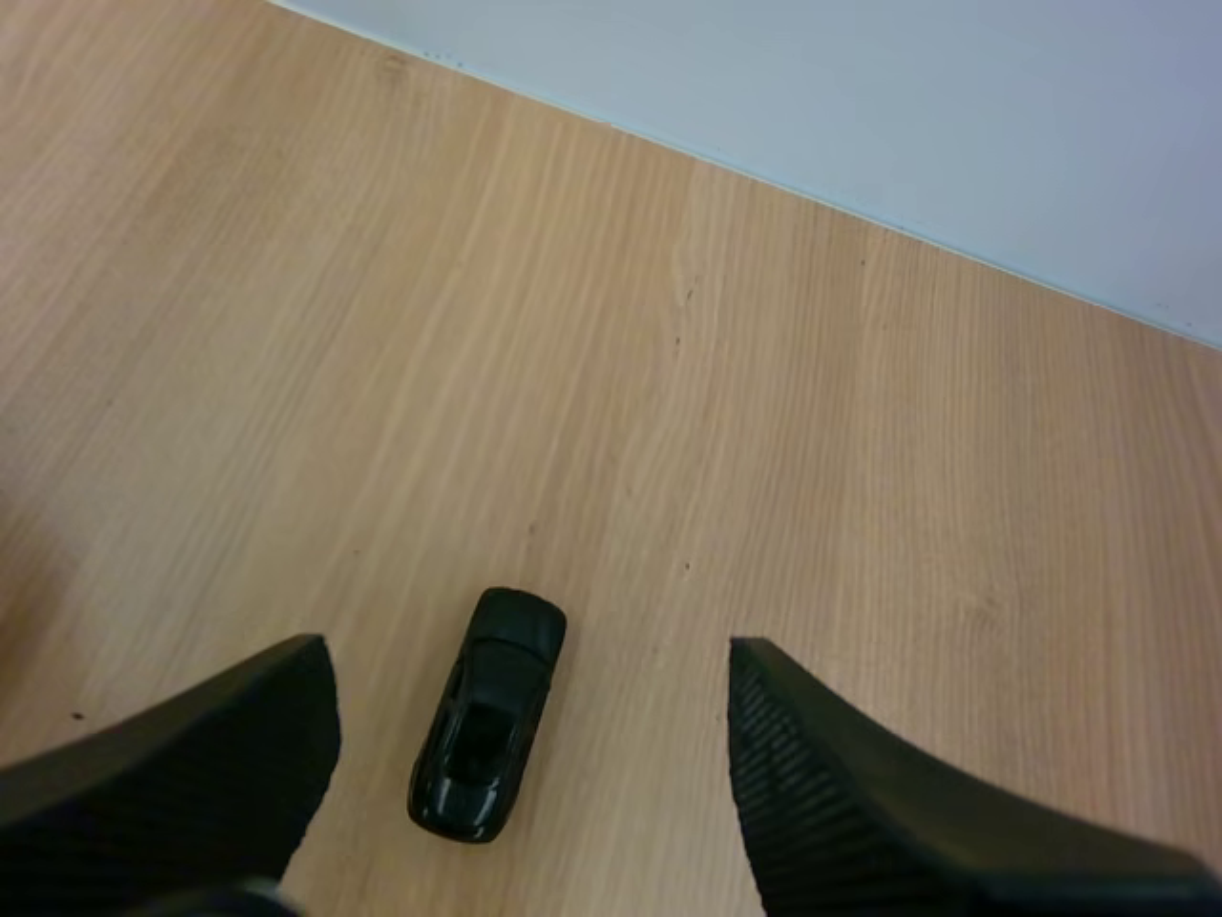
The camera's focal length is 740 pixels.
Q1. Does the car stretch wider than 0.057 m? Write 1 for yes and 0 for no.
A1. 0

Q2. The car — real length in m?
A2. 0.066 m

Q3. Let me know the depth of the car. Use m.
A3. 0.193 m

